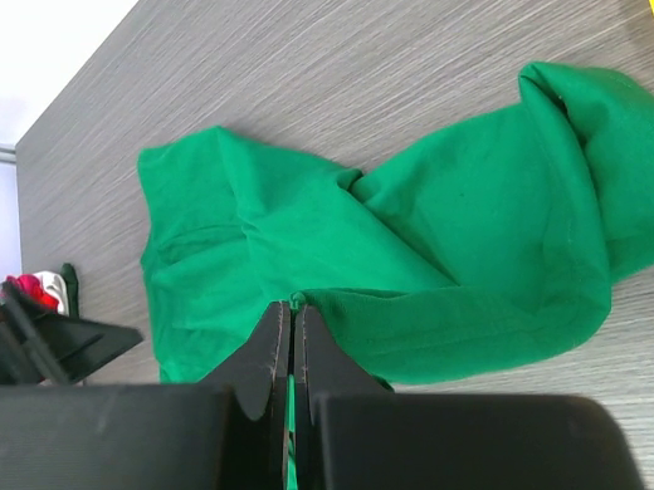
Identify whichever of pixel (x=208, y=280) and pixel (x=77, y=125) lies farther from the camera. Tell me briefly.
Pixel (x=77, y=125), I'd say.

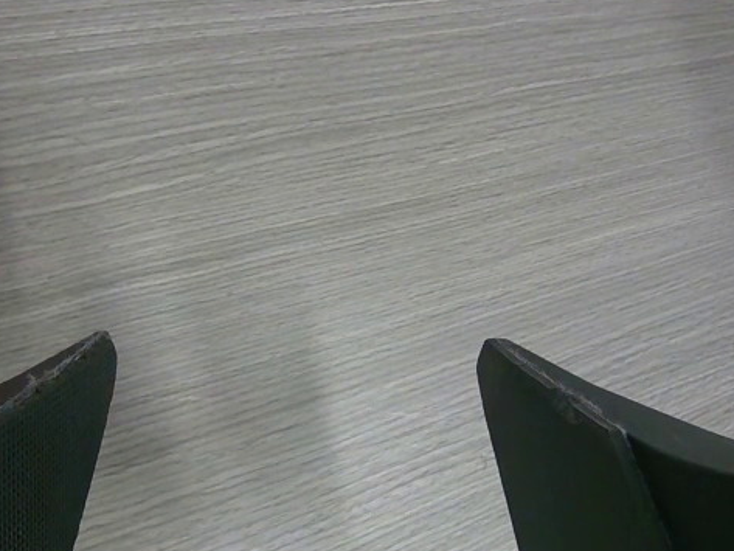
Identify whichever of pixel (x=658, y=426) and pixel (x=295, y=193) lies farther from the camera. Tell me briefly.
Pixel (x=295, y=193), I'd say.

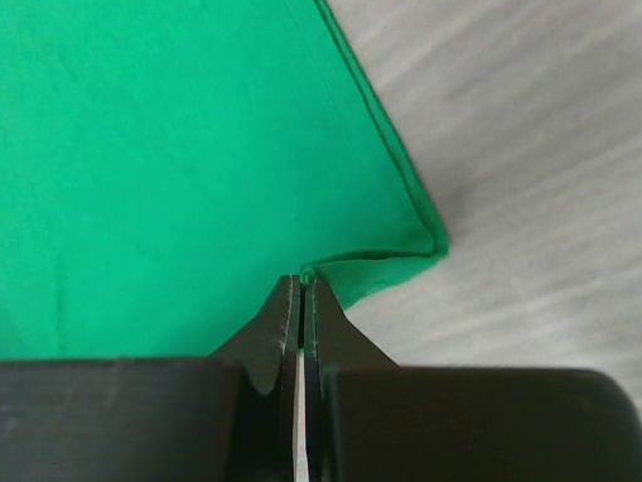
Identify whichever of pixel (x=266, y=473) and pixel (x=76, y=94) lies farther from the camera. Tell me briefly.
Pixel (x=76, y=94), I'd say.

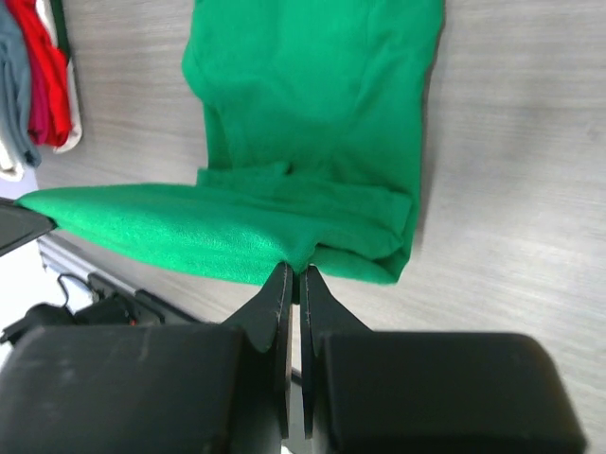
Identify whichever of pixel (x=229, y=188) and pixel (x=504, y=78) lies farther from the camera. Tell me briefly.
Pixel (x=229, y=188), I'd say.

